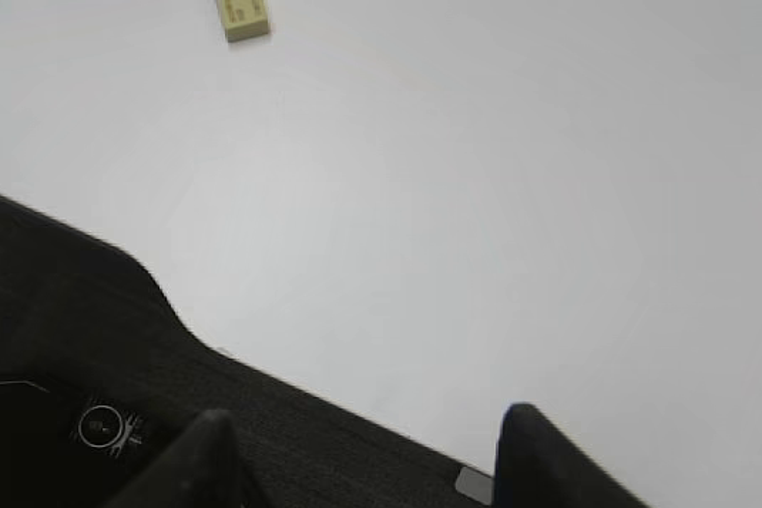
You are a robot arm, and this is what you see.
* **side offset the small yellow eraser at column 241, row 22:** 56 millimetres to the left
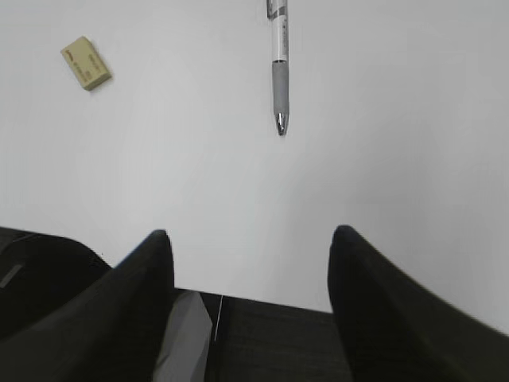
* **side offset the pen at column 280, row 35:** 25 millimetres to the right
